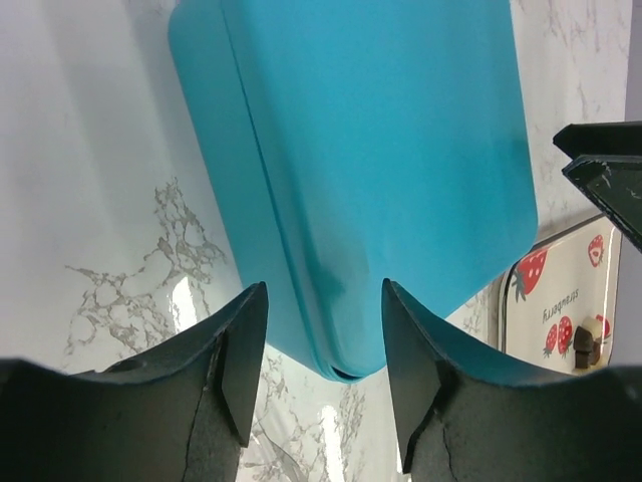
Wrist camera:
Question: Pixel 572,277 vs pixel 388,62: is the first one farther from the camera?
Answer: yes

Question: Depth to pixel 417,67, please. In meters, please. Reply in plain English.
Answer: 0.176 m.

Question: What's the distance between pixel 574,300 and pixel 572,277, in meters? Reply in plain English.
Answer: Roughly 0.038 m in a straight line.

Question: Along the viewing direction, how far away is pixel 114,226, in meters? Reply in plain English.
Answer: About 0.165 m from the camera.

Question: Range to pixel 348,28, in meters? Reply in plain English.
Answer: It's about 0.151 m away.

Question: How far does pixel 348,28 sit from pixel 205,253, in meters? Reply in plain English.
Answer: Roughly 0.118 m.

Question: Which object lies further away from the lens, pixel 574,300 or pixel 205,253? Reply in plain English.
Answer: Pixel 574,300, by depth.

